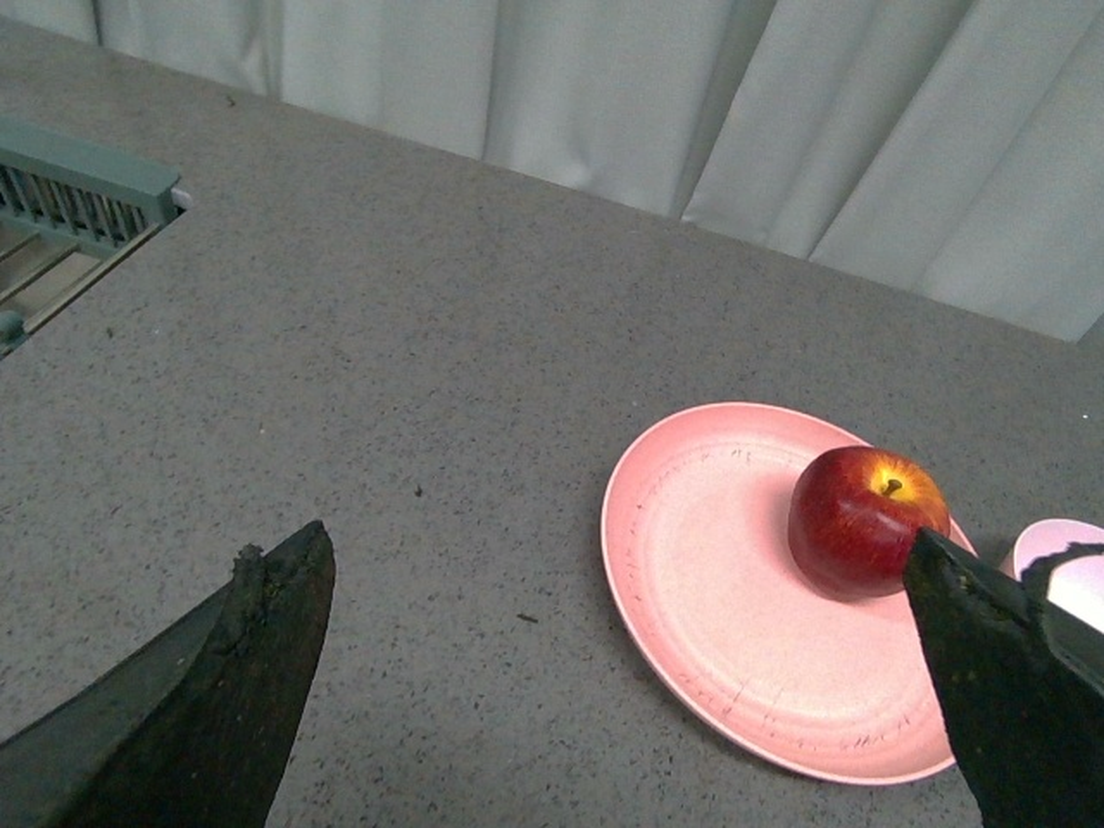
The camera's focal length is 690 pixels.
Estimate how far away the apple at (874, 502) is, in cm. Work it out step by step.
Actual size ≈ 8.4 cm
Edges: (811, 580), (910, 458)
Size in pixels = √((910 − 811)² + (580 − 458)²) = 157 px
Distance from the camera = focal length × actual size / size in pixels = 690 × 8.4 / 157 = 36.9 cm
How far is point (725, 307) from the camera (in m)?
0.57
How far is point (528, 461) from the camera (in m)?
0.42
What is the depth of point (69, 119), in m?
0.57
